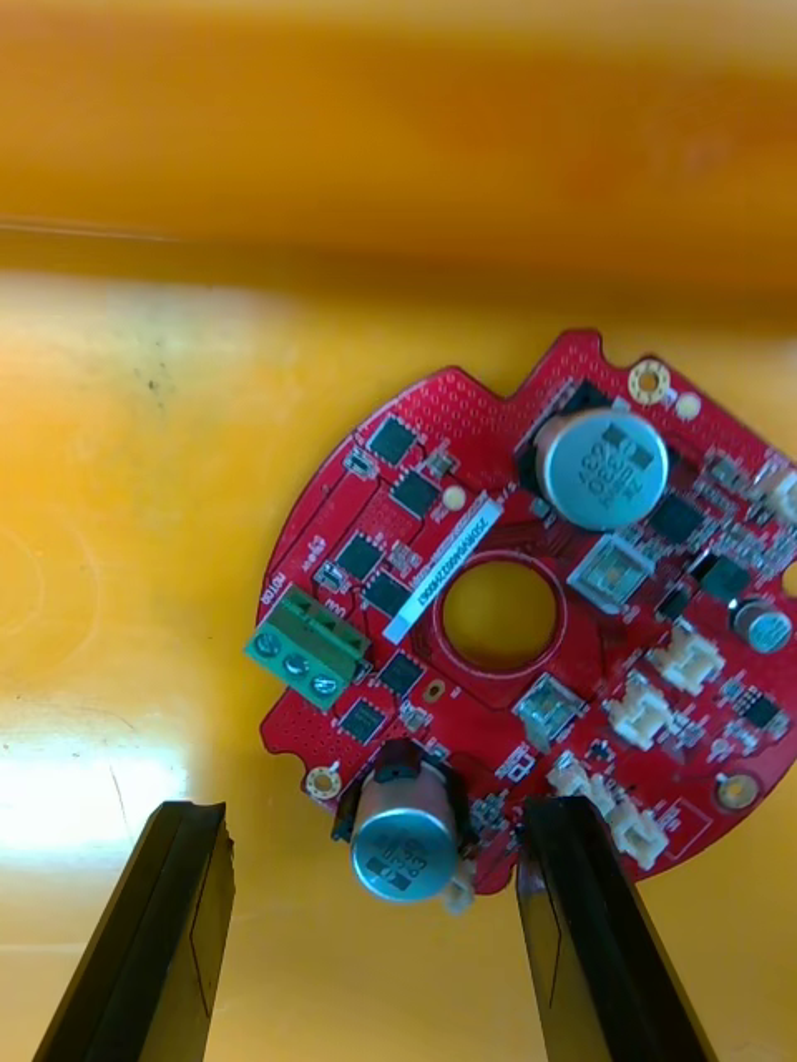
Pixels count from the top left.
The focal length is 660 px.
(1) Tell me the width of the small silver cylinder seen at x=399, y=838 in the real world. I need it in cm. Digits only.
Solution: 1.6
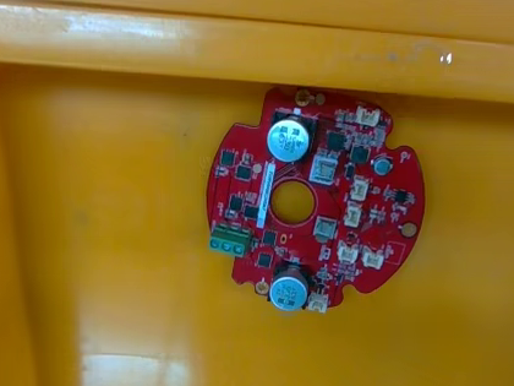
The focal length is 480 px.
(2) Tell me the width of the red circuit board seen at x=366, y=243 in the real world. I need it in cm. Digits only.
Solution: 9.0
